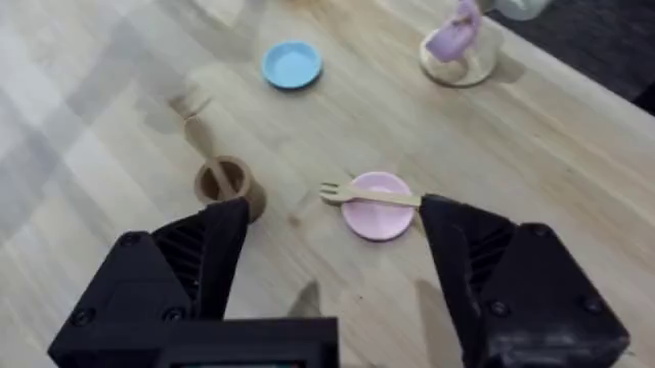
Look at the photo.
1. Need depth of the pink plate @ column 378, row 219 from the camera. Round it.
I'd say 0.41 m.
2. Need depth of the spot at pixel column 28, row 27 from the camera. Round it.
I'd say 0.55 m.
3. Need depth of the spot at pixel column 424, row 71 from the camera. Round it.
I'd say 0.50 m.
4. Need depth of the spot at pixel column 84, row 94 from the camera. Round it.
I'd say 0.50 m.
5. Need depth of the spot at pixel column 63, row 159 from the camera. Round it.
I'd say 0.46 m.
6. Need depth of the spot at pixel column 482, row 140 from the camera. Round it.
I'd say 0.46 m.
